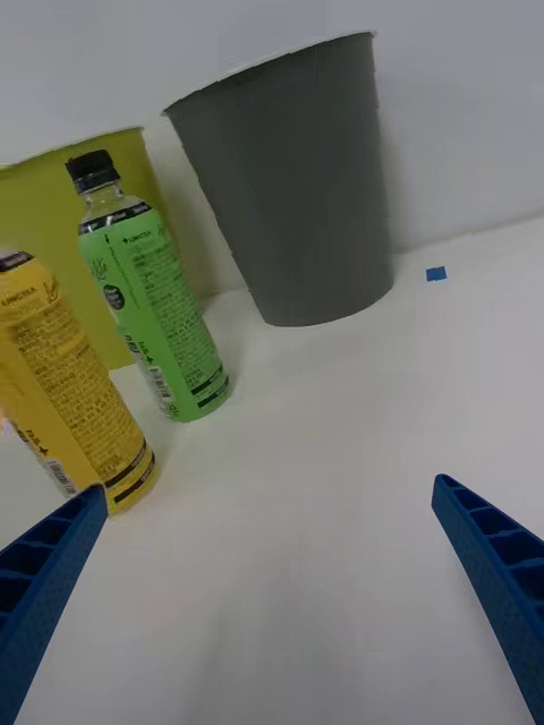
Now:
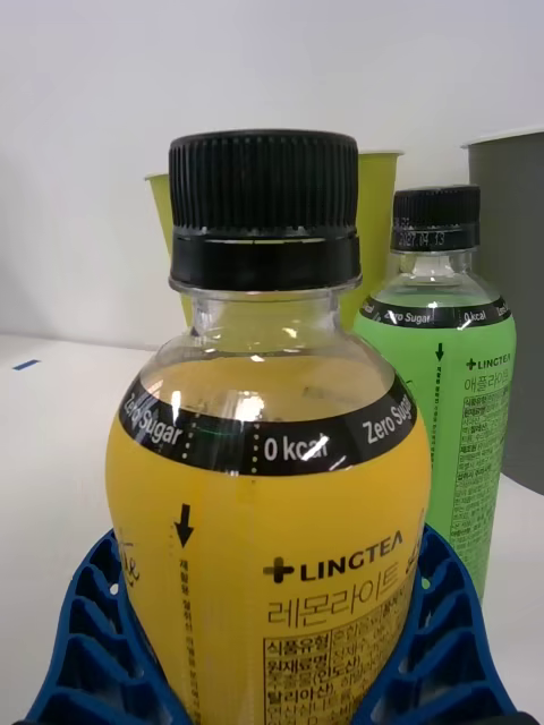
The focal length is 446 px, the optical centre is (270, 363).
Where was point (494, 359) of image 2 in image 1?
[138, 235]
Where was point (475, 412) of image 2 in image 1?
[141, 265]
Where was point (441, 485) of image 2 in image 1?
[145, 310]
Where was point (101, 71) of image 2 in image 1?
out of view
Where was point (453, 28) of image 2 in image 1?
[153, 23]
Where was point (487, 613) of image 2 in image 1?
[235, 390]
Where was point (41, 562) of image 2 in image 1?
out of view
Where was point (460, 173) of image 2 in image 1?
hidden
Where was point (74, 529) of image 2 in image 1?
out of view
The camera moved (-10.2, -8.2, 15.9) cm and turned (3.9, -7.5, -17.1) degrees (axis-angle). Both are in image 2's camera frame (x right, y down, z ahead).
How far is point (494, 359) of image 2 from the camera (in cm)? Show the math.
Same point in image 1: (138, 235)
Lens distortion: small
Corrected for the turn = (138, 235) rotated by (-3.9, 7.5, 17.1) degrees = (237, 246)
Shift in x = 237 − 494 = -257 px
Pixels from centre = 237 − 270 = -33 px
Depth = (focal length × move right − pixels from centre × move ahead) ÷ shift = (446 × (-10.2) − (-33) × 15.9) ÷ (-257) = (-4549.2 − (-524.7)) ÷ (-257) = -4024.5 ÷ (-257) = 15.7 cm
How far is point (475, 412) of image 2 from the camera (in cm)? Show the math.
Same point in image 1: (141, 265)
Lens distortion: small
Corrected for the turn = (141, 265) rotated by (-3.9, 7.5, 17.1) degrees = (231, 274)
Shift in x = 231 − 475 = -244 px
Pixels from centre = 231 − 270 = -39 px
Depth = (focal length × move right − pixels from centre × move ahead) ÷ shift = (446 × (-10.2) − (-39) × 15.9) ÷ (-244) = (-4549.2 − (-620.1)) ÷ (-244) = -3929.1 ÷ (-244) = 16.1 cm
